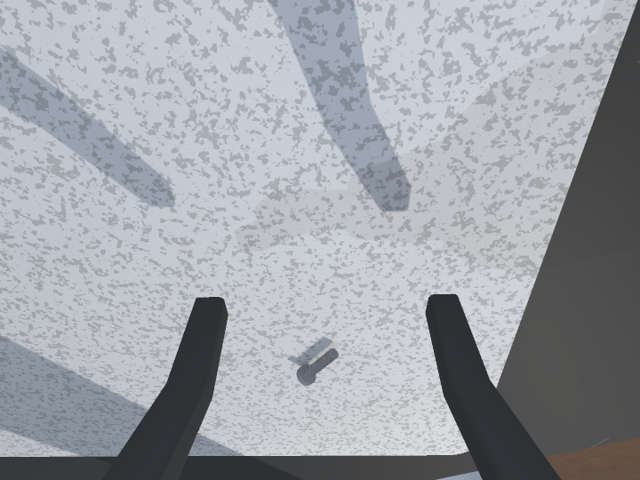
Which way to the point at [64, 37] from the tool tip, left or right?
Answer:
Left
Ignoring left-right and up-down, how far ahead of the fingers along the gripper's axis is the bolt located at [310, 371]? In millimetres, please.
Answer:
About 19mm
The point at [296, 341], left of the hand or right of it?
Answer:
Left
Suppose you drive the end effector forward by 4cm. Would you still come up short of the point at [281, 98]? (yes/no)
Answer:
No
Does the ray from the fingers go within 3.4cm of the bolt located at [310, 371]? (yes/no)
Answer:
No
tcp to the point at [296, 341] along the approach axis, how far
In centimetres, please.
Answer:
About 2.6cm
